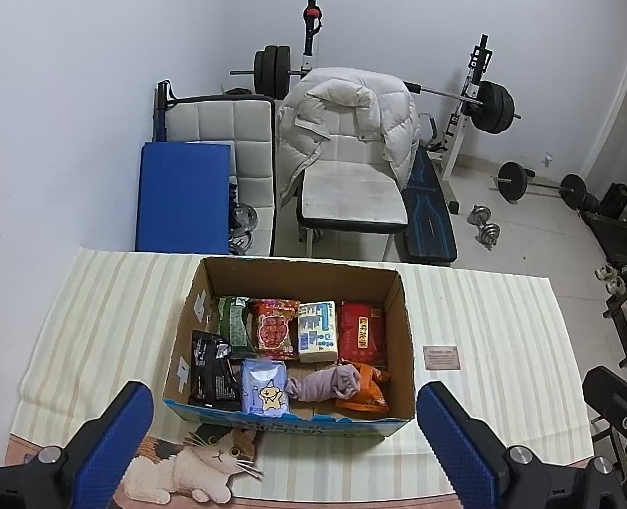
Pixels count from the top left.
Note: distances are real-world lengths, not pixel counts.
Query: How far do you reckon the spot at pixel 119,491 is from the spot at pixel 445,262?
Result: 164.1 centimetres.
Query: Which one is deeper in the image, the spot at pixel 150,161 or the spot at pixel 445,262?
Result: The spot at pixel 445,262.
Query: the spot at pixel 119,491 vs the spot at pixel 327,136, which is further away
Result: The spot at pixel 327,136.
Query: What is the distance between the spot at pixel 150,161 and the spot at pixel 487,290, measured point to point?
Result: 105.3 centimetres.
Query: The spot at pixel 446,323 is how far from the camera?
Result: 62.3 centimetres.
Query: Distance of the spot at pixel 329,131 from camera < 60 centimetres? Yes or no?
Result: No.
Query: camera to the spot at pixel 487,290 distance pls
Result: 68.6 centimetres.
